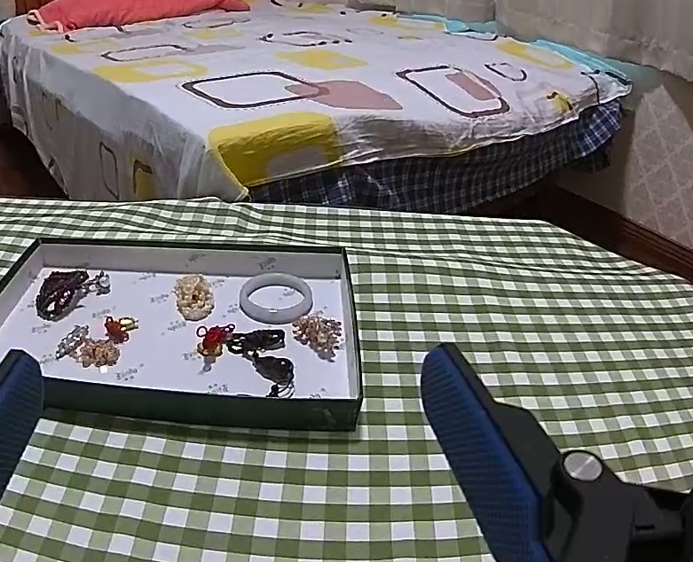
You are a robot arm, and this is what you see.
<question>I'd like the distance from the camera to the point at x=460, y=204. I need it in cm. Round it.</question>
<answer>Roughly 115 centimetres from the viewpoint.</answer>
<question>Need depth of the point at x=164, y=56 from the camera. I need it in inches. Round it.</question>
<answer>Estimated at 48 inches.</answer>
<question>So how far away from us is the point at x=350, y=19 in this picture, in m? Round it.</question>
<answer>That's 1.97 metres.</answer>
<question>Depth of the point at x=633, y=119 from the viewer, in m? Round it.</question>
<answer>The depth is 1.56 metres.</answer>
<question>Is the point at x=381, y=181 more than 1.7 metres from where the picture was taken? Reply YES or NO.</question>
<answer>NO</answer>
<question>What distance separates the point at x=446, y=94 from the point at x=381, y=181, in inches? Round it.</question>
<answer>roughly 14 inches</answer>
